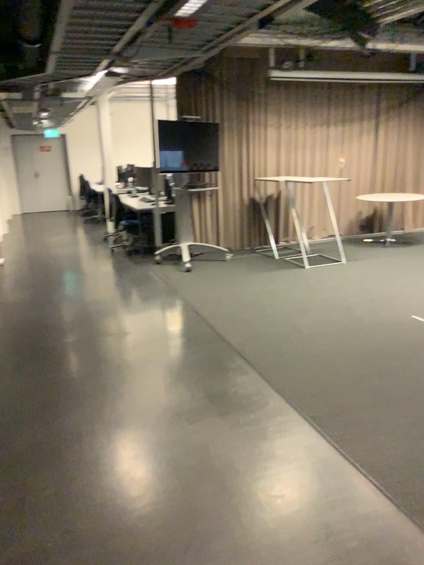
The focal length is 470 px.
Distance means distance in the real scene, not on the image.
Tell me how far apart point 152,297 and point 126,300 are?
0.28 metres

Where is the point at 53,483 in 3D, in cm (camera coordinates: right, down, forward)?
(-75, 99, 222)

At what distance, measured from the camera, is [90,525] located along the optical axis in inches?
77.3

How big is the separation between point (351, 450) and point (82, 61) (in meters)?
2.82

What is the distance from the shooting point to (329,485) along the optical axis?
84.5 inches

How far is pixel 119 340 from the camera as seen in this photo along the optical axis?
3.91 m

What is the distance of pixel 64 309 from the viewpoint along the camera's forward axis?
15.4ft

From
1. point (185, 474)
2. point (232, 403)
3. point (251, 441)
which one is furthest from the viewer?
point (232, 403)

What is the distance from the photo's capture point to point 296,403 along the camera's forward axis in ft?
9.39

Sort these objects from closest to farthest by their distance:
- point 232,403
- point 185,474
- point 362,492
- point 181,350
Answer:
1. point 362,492
2. point 185,474
3. point 232,403
4. point 181,350

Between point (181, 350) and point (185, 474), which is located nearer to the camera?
point (185, 474)

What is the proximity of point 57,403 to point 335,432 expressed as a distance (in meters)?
1.69

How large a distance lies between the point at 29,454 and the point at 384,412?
1.99 meters

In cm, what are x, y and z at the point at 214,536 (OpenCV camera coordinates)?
(1, 106, 189)

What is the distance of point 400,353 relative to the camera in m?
3.48

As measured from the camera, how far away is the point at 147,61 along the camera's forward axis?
3.19 meters

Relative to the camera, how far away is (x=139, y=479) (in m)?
2.24

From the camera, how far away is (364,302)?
462 centimetres

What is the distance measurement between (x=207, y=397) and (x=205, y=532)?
43.3 inches

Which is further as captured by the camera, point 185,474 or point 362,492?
point 185,474

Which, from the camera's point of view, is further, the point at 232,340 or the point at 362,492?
the point at 232,340

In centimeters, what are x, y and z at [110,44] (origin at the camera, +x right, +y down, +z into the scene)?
(-56, -130, 261)

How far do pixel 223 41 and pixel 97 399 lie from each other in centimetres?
237
